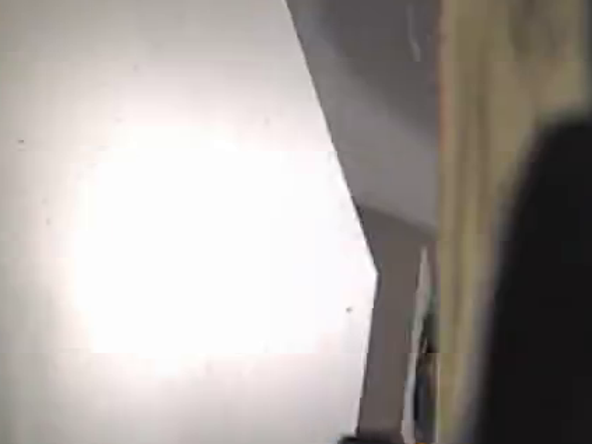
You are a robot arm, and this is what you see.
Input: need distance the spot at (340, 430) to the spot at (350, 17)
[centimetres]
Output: 126.7cm.
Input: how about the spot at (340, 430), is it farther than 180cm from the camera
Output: No.
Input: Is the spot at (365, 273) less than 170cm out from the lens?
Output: Yes.
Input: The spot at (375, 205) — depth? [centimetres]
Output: 268.9cm.
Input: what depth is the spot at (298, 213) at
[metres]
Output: 0.674m.
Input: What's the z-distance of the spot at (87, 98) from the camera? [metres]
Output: 0.386m.
